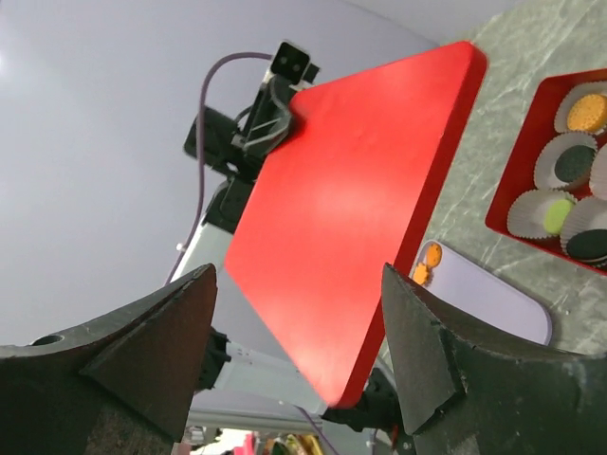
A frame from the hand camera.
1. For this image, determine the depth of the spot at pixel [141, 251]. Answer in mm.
814 millimeters.
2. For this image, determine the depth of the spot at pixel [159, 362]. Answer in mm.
94 millimeters.
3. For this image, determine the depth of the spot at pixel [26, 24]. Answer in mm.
694 millimeters.
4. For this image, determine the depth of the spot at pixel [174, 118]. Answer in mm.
782 millimeters.
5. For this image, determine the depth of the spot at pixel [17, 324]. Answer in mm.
788 millimeters.
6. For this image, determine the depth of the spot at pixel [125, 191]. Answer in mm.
785 millimeters.
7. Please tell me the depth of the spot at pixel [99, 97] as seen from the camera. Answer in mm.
743 millimeters.
